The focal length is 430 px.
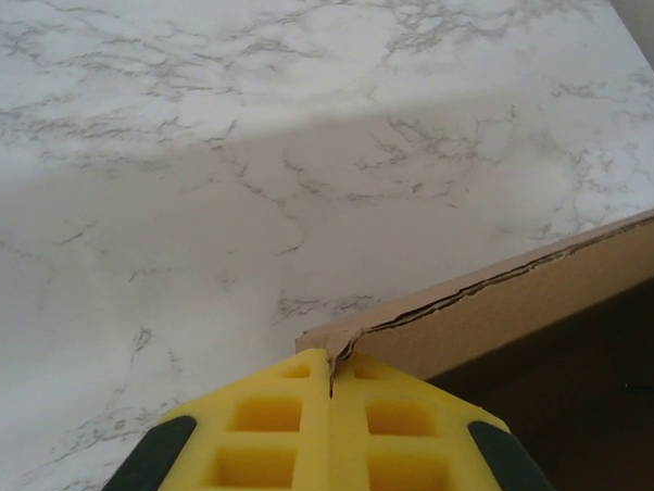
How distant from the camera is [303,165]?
31.0 centimetres

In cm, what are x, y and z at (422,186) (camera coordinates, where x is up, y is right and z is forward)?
(4.7, 7.6, 34.1)

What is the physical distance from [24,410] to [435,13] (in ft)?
1.484

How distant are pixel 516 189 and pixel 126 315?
1.068 feet

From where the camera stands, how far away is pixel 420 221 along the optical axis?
33.0cm

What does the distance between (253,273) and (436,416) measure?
217mm

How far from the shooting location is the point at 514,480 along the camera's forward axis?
5.2 cm

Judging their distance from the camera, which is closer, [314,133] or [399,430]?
[399,430]

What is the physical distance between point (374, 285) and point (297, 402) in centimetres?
23.2

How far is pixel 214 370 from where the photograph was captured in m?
0.247

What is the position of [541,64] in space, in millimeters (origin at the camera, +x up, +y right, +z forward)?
(193, 229, 447)

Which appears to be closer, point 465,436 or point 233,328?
point 465,436

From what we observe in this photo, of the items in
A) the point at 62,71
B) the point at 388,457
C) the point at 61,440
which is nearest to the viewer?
the point at 388,457

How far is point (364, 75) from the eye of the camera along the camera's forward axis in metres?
0.357

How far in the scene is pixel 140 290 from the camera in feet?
0.811

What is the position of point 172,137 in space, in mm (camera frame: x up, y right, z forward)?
(72, -103, 283)

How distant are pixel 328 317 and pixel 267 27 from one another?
235mm

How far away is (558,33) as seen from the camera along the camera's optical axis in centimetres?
47.7

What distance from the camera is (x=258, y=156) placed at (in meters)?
0.300

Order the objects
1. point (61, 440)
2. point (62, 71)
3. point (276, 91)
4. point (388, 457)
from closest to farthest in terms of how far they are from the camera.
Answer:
point (388, 457) → point (61, 440) → point (62, 71) → point (276, 91)

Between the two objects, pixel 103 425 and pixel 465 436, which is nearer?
pixel 465 436

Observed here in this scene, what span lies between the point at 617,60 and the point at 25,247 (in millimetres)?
623

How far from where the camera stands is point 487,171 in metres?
0.371
